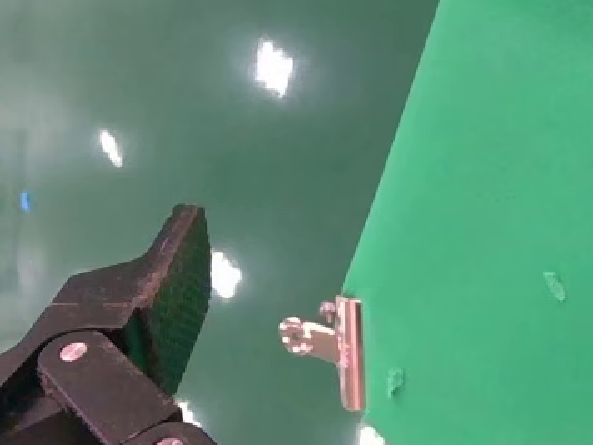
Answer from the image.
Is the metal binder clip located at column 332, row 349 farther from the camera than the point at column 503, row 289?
yes
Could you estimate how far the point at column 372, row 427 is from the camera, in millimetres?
approx. 464 millimetres
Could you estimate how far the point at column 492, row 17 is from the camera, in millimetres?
approx. 317 millimetres
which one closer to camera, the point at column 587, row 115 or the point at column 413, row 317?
the point at column 587, row 115
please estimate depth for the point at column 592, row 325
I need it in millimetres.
approx. 320 millimetres
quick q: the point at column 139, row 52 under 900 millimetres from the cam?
yes
